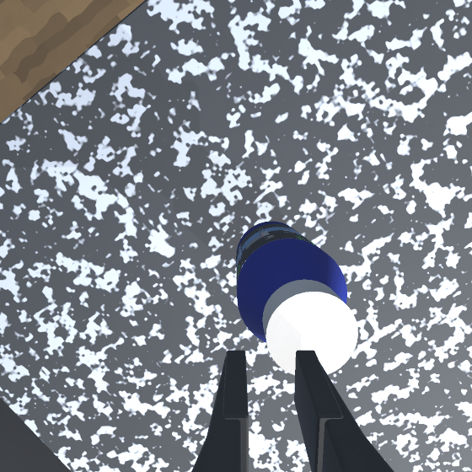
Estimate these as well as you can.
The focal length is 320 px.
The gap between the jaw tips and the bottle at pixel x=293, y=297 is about 2.6 centimetres.
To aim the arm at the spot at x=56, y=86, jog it 12.6 centimetres to the left and 11.7 centimetres up.
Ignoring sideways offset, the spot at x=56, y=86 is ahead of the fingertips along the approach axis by 12.6 centimetres.
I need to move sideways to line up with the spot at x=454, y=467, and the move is 15.9 centimetres to the right.
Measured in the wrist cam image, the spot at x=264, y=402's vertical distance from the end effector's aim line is 10.5 centimetres down.
